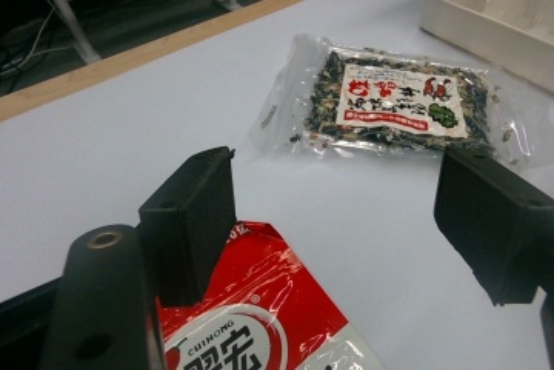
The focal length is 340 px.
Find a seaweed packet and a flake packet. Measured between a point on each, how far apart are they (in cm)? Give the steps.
Seaweed packet: pixel (359, 99), depth ~ 32.6 cm
Flake packet: pixel (266, 322), depth ~ 20.7 cm
Offset in the image plane ~ 18.4 cm
Depth offset = 32.6 - 20.7 = 11.9 cm
Total distance = sqrt(offset in the image plane**2 + depth offset**2) = sqrt(18.4**2 + 11.9**2) = 21.9 cm
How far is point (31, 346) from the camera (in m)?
0.061
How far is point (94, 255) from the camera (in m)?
0.067
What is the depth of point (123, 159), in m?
0.292
